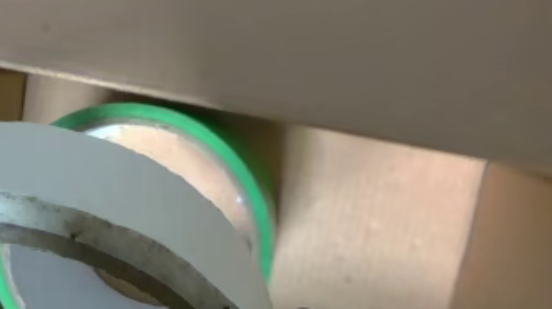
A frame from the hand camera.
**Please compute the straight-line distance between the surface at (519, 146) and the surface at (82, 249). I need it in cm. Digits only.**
9.1

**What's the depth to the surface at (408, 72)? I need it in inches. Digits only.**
4.8

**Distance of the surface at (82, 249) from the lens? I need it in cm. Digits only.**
6.3

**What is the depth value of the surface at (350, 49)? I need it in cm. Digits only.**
12.4

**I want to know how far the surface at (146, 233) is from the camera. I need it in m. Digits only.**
0.063

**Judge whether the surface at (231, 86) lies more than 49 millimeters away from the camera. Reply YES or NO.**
YES

